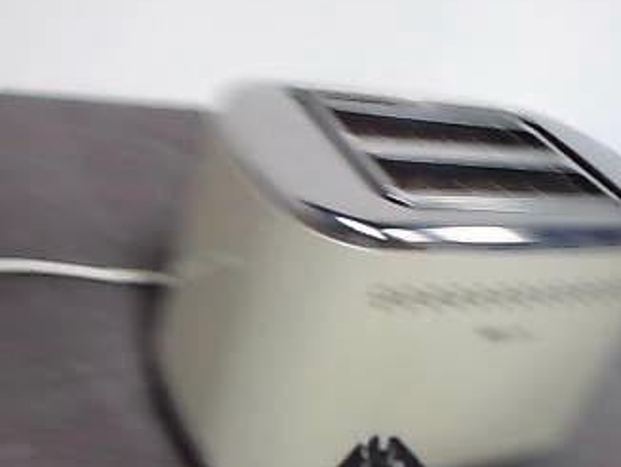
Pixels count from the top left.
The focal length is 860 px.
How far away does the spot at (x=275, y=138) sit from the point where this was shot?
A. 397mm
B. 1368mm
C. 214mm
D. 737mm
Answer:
A. 397mm
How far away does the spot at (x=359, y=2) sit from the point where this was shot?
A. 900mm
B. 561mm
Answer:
A. 900mm
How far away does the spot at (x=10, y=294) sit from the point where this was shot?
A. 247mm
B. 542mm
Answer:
B. 542mm
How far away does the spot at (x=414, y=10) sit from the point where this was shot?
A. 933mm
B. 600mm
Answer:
A. 933mm
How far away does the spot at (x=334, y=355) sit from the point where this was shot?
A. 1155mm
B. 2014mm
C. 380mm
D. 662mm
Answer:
C. 380mm
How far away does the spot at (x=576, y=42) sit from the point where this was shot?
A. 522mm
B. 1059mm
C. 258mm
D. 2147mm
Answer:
B. 1059mm
